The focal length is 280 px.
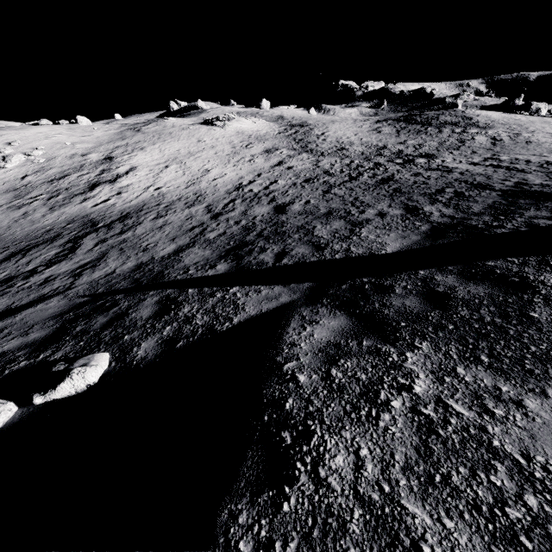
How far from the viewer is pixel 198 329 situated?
4.72m

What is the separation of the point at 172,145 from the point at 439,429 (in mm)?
33618

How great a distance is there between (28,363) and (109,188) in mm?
18823

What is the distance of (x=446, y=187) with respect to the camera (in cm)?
1121

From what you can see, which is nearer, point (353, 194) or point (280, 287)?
point (280, 287)

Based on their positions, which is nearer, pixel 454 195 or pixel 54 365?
pixel 54 365

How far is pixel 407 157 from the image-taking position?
2031 cm

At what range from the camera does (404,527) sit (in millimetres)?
1433

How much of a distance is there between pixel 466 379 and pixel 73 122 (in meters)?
98.7

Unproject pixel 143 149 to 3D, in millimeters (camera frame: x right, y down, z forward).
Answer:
(-13604, -12983, 28359)

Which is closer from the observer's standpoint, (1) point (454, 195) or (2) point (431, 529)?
(2) point (431, 529)

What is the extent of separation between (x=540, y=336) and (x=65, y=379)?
559 centimetres

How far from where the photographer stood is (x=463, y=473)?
1666mm

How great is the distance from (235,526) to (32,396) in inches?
138

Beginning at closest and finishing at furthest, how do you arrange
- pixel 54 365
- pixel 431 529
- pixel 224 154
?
pixel 431 529
pixel 54 365
pixel 224 154

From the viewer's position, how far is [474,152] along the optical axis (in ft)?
63.6

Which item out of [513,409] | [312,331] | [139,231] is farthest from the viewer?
[139,231]

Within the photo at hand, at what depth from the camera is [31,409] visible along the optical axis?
3.49 metres

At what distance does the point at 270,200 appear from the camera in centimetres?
1408

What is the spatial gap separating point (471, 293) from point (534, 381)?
183cm

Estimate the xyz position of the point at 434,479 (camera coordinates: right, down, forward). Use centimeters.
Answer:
(95, 122, 166)

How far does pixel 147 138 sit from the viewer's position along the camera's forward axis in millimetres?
31609

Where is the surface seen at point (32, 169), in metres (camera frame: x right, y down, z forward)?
(-21.28, -9.30, 24.11)
